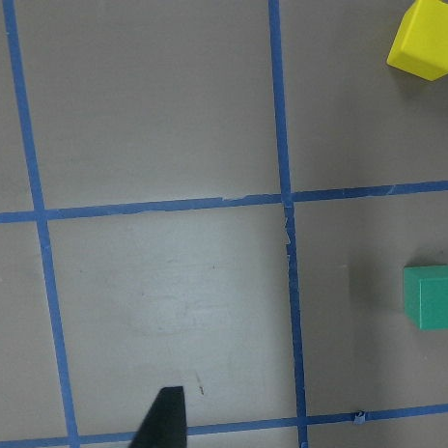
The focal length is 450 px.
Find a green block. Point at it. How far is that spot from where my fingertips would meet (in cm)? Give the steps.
Where the fingertips would meet: pixel (318, 393), depth ≈ 16.0 cm
Green block: pixel (436, 290), depth ≈ 41.0 cm
Forward = object depth - fingertip depth = 41.0 - 16.0 = 25.0 cm
Right of the fingertips ≈ 12.7 cm
Down from the fingertips ≈ -0.4 cm
Distance = √(forward² + right² + down²) = √(25.0² + 12.7² + (-0.4)²) = 28.0 cm
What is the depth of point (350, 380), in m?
0.47
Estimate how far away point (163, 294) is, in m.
0.45
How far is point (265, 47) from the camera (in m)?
0.42
